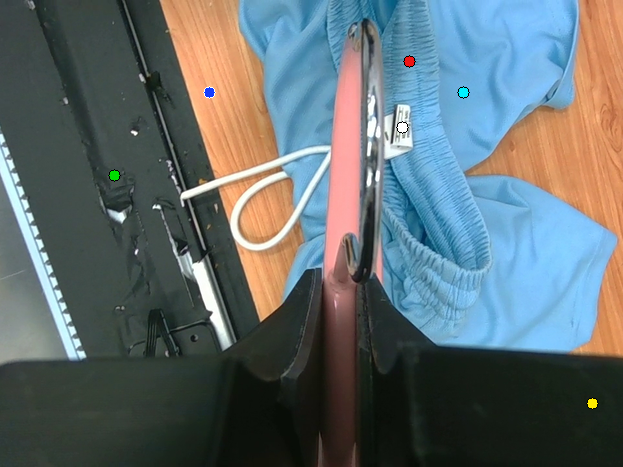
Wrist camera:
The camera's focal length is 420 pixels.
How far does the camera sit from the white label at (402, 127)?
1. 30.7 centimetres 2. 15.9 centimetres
1
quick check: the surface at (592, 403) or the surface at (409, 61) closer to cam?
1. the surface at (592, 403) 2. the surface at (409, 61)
1
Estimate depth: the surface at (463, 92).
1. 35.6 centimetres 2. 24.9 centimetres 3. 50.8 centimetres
1
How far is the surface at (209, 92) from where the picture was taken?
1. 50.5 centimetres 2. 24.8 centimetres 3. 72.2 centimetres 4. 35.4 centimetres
4
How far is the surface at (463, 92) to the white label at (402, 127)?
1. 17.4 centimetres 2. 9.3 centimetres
2
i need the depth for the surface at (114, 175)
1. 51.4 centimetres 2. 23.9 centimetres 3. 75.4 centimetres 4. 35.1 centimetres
4
